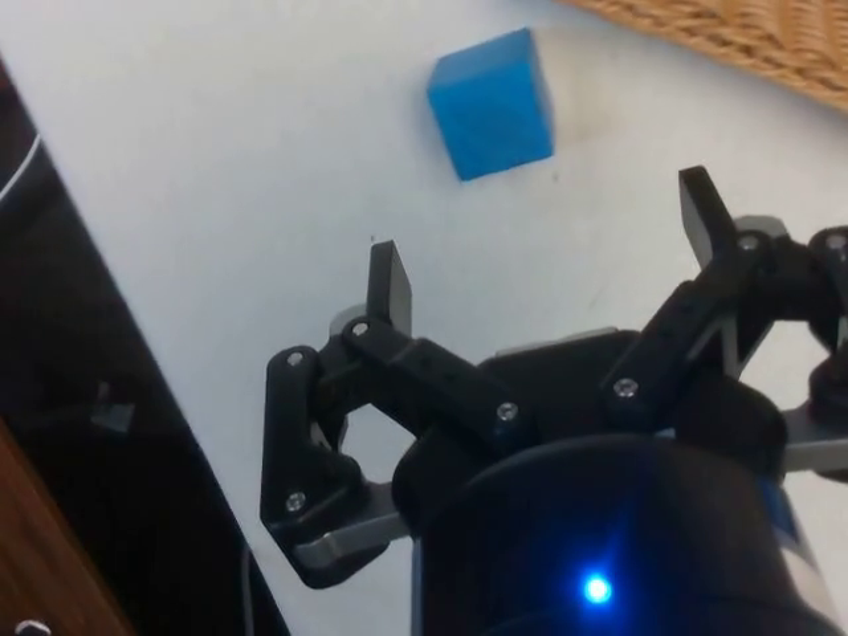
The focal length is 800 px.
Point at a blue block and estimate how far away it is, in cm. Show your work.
Location: (490, 105)
Endpoints: (473, 46), (510, 167)
Apparent span = sqrt((510 - 473)^2 + (167 - 46)^2) = 127 px
Real span: about 6.3 cm
Distance from the camera = focal length * real span / apparent span = 800 * 6.3 / 127 = 39.7 cm
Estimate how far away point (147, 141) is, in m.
0.46
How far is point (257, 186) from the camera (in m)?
0.47
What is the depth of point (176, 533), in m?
1.87
